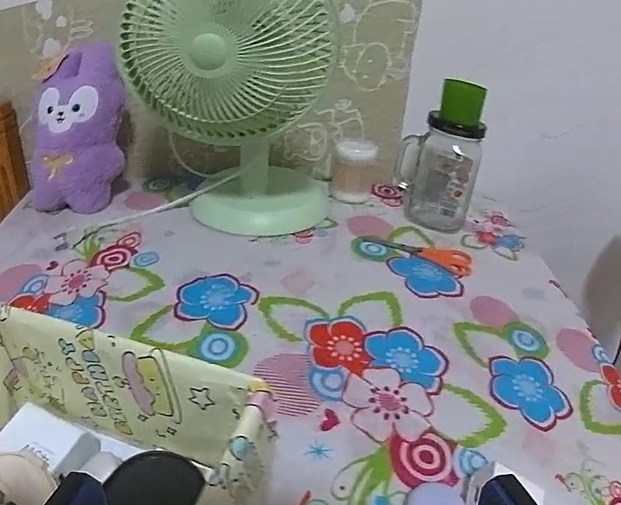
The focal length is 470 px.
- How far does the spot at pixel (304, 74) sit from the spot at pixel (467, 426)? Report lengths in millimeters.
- 325 mm
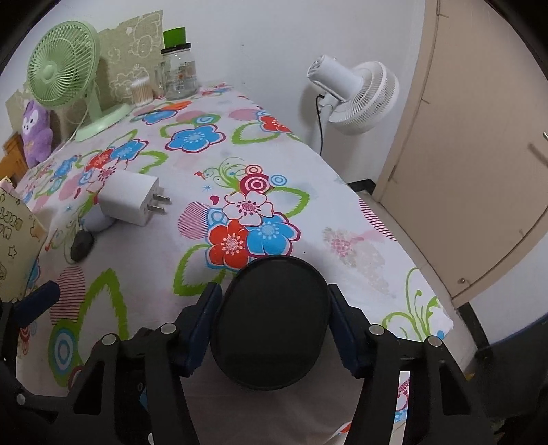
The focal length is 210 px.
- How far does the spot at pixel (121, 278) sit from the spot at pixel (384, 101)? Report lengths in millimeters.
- 641 mm
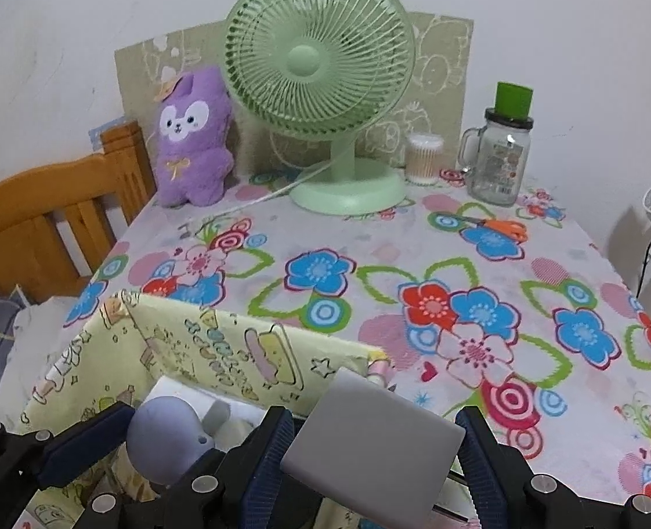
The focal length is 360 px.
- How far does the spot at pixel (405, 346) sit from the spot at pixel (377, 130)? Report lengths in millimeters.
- 416 mm
